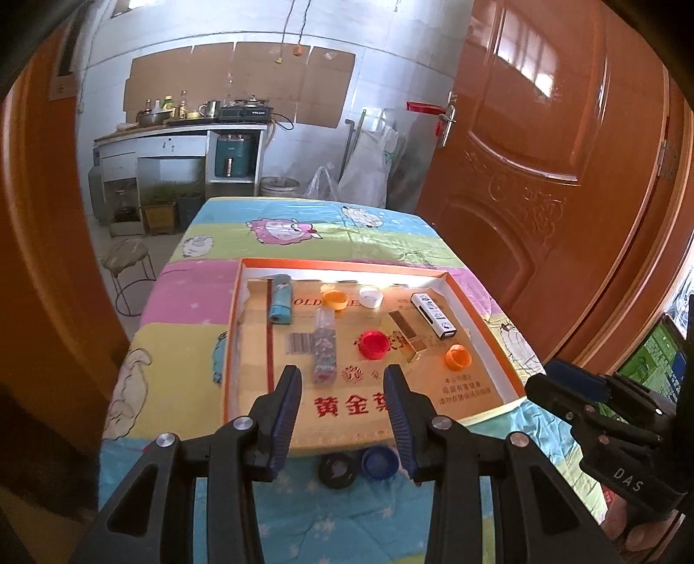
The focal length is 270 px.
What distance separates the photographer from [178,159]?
55.17 inches

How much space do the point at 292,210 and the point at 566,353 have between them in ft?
2.45

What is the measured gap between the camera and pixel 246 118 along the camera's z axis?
114.2cm

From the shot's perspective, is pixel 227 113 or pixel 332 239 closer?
pixel 332 239

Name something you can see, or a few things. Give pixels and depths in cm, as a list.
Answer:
- teal lighter (280, 304): 28.0 cm
- red cap (374, 344): 27.1 cm
- blue cap (380, 462): 18.3 cm
- white box (434, 315): 32.6 cm
- orange-rimmed cardboard tray (347, 268): 34.9 cm
- stool (128, 256): 85.8 cm

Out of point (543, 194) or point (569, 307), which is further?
point (543, 194)

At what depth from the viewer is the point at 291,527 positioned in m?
0.14

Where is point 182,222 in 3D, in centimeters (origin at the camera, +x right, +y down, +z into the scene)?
(-109.6, -54.7, 150.0)

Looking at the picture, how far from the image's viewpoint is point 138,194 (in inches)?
49.12

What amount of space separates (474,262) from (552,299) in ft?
1.05

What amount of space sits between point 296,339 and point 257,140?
1569mm

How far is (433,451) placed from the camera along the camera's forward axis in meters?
0.07

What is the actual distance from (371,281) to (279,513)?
0.986ft

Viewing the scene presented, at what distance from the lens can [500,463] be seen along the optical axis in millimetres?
61

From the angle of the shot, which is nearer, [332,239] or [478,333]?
[478,333]

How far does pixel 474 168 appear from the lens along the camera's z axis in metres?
0.74

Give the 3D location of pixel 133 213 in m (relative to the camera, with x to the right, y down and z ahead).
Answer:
(-1.481, -0.629, 1.351)

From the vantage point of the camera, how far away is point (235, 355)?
230 millimetres
